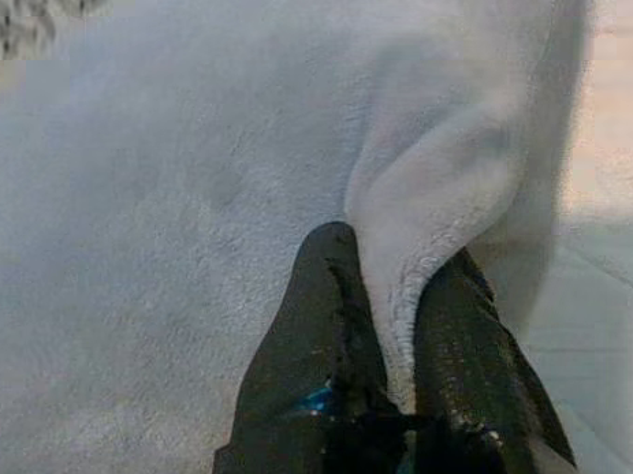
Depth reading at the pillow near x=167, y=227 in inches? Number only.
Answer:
4.6
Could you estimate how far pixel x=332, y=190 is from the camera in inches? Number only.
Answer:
4.2
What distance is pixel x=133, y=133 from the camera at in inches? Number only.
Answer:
5.3
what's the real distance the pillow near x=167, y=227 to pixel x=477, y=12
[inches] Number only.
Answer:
3.3
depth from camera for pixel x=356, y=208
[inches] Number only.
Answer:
3.6
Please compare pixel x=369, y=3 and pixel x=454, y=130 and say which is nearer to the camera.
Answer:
pixel x=454, y=130
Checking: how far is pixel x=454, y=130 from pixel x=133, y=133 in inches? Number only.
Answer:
3.1
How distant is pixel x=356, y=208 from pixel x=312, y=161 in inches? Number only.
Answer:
0.9
